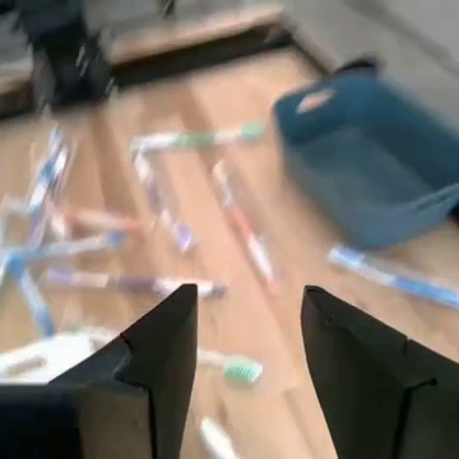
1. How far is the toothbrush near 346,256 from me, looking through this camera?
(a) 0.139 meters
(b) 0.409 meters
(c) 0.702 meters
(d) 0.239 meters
b
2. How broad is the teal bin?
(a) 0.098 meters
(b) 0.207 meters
b
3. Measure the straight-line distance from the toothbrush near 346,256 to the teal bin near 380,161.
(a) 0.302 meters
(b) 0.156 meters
b
